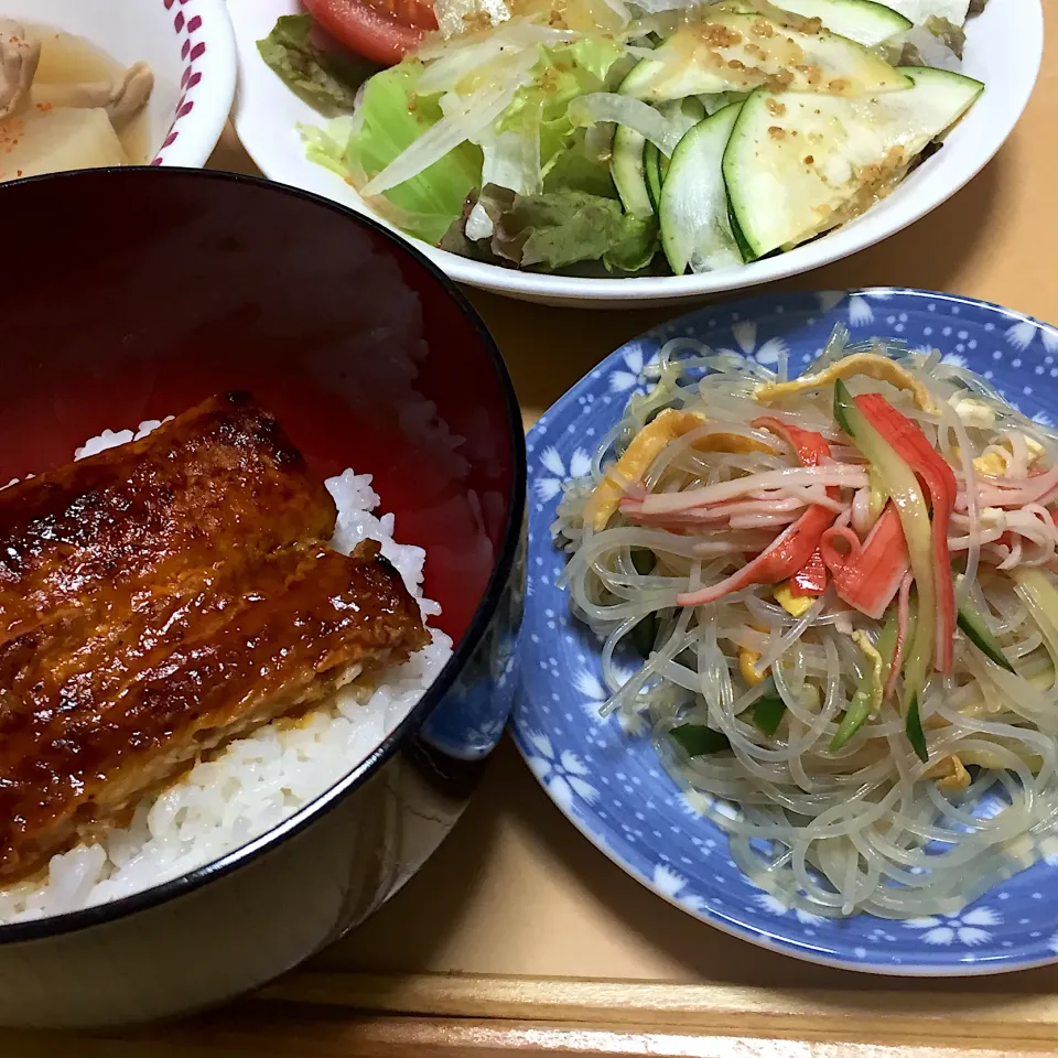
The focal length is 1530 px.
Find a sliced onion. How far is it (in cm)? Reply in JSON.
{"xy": [453, 127], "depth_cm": 39.2}
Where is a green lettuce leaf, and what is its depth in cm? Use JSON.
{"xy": [556, 230], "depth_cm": 36.6}
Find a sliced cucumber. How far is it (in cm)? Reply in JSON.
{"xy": [830, 153], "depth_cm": 37.4}
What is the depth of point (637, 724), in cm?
32.1
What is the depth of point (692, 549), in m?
0.323
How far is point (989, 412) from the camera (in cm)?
33.4
